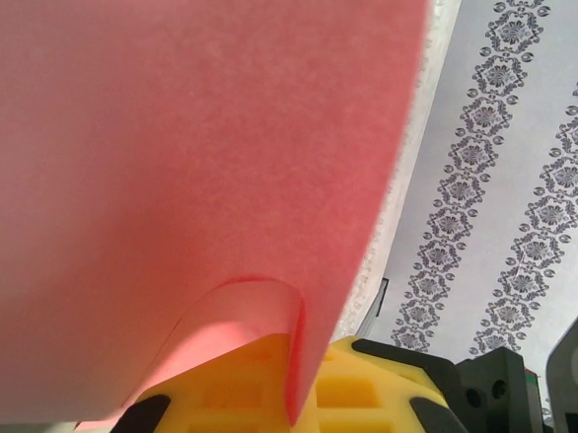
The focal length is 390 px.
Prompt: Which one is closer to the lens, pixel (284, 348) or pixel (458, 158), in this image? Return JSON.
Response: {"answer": "pixel (284, 348)"}

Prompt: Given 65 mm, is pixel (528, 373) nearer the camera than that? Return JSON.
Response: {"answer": false}

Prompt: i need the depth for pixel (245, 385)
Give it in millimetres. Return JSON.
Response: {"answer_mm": 70}

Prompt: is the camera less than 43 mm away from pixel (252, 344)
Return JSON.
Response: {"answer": false}

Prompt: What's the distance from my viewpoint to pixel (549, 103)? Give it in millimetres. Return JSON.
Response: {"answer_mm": 554}

